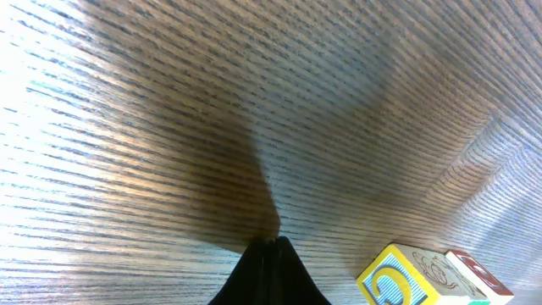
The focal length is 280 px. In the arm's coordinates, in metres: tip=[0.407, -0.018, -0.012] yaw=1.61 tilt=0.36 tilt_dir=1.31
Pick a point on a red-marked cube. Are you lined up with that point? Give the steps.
Red-marked cube: pixel (479, 275)
Where the gripper would land: (265, 241)
Offset right in the image ≈ 0.115 m
Offset up in the image ≈ -0.053 m
Image right, in the arm's axes = (cos(yaw), sin(yaw)) = (cos(1.61), sin(1.61)) = (-0.039, 0.999)
Image up, in the arm's axes = (-sin(yaw), cos(yaw)) = (-0.999, -0.039)
Move = offset right * image right + offset up * image up = 0.115 * (-0.039, 0.999) + (-0.053) * (-0.999, -0.039) = (0.048, 0.117) m
Goal = tip + move = (0.407, -0.018) + (0.048, 0.117) = (0.455, 0.099) m
Length of the move = sqrt(0.048^2 + 0.117^2) = 0.126 m
Lined up (within 0.02 m)? 0.126 >= 0.02, so no
